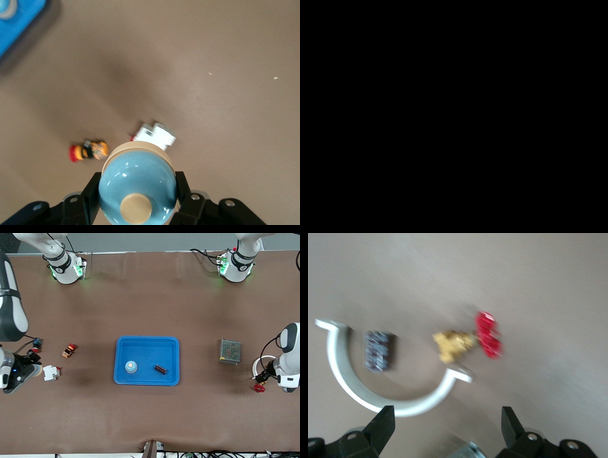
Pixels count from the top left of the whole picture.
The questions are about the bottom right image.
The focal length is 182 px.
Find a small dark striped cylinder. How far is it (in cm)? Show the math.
Position in the image: (378, 350)
Edge pixels: (375, 372), (379, 331)
Size in pixels = sqrt((379 - 375)^2 + (372 - 331)^2) = 41 px
Actual size ≈ 5.0 cm
Distance from the camera = focal length * actual size / size in pixels = 182 * 5.0 / 41 = 22.2 cm
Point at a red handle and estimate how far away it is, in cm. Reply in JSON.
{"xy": [487, 334], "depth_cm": 18.8}
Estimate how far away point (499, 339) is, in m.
0.226
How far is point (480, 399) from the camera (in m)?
0.243
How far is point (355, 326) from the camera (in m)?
0.241
